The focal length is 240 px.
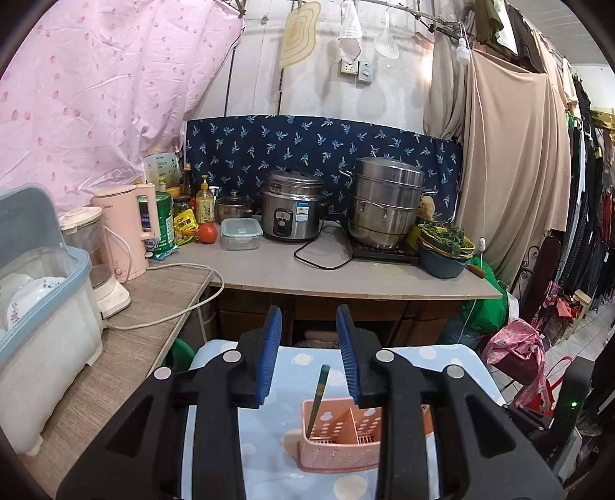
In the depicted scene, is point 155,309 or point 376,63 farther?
point 376,63

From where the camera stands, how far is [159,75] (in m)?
0.608

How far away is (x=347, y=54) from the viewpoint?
763mm

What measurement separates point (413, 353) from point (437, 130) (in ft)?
3.784

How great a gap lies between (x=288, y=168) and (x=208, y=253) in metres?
0.572

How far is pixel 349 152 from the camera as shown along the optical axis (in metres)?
1.053

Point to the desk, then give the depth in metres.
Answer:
(291,269), 0.752 metres

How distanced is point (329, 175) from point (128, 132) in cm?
91.2

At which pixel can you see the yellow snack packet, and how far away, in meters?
(185, 226), 0.862 meters

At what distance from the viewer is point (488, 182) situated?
92.6 centimetres

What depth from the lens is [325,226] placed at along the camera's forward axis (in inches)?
46.22

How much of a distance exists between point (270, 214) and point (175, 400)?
2.826 ft

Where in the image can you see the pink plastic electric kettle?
(126, 226)

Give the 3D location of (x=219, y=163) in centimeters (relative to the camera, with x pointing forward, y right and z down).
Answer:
(108.5, -45.1, -43.5)

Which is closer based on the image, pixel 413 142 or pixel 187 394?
pixel 187 394

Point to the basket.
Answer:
(338, 442)

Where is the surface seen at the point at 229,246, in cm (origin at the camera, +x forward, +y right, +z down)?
(81.8, -28.2, -1.0)

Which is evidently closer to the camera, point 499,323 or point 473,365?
point 473,365

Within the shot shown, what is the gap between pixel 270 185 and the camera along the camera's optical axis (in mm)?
881

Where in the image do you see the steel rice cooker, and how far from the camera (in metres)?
(291, 211), 0.869 metres

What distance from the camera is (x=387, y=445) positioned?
0.136ft

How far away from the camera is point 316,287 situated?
0.668 m
